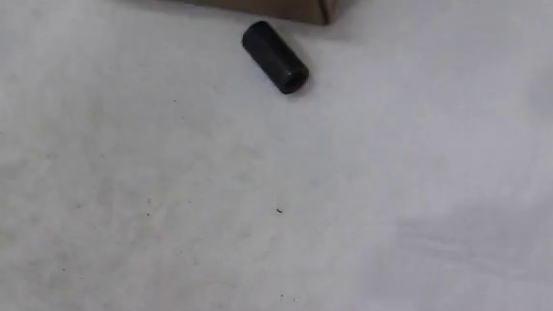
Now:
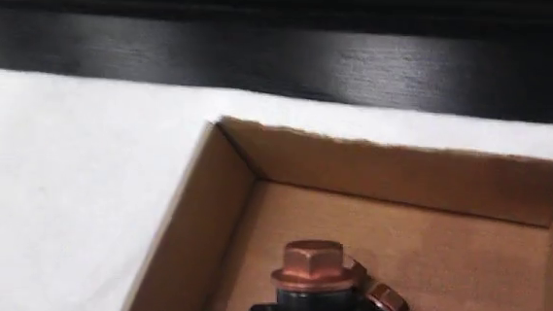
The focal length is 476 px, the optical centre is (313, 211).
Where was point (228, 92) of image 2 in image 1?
out of view
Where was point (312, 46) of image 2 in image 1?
out of view
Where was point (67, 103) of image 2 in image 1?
out of view
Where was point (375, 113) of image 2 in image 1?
out of view
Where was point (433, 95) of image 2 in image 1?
out of view
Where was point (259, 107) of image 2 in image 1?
out of view
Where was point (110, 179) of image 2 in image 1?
out of view
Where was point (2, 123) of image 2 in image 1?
out of view
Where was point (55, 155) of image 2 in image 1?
out of view
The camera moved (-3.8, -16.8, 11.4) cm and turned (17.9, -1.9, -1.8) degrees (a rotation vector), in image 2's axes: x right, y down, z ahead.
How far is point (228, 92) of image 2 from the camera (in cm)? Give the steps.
Same point in image 1: out of view, so can't triangulate
Depth ≈ 30.2 cm
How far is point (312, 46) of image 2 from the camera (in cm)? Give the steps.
Same point in image 1: out of view, so can't triangulate
Depth ≈ 31.2 cm
